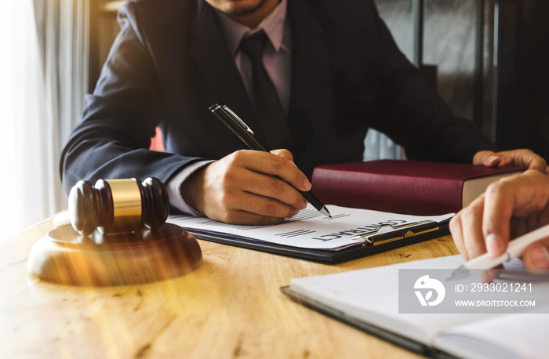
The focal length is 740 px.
- nearer the camera? the red leather book or the wooden sound block
= wooden sound block
- The surface at [201, 59] is it farther from camera than the black clipboard clip @ [396, 232]? Answer yes or no.
= Yes.
- depth from camera for the surface at [375, 204]
Measure in cm.
= 79.5
- Give me the range from the camera to the surface at [207, 190]. Measure in cm.
= 72.6
- Now find how far the red leather book @ [405, 185] is from the wooden sound block @ [114, 256]. Measure in cm.
= 34.1
- Report the depth value at the surface at [421, 200]. Measure in cm.
= 75.1
- How long would a straight line from the surface at [207, 190] to the black clipboard clip @ [396, 232] be in cm?
= 19.8
